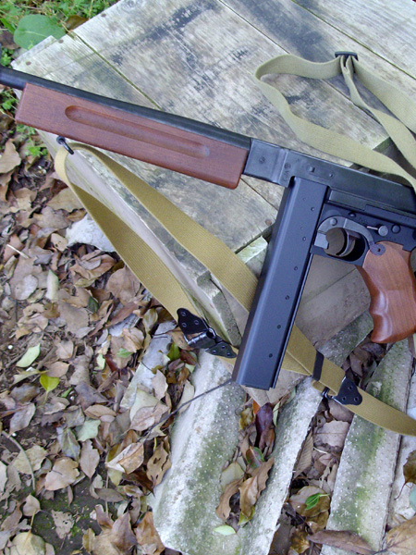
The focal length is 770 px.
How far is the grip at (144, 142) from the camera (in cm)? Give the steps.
Opposite edges: (20, 102), (243, 169)
Physical size ≈ 22.7 cm
Size in the image = √((243 - 20)² + (169 - 102)²) = 233 px
Depth = focal length × physical size / size in the image = 770 × 22.7 / 233 = 75.0 cm
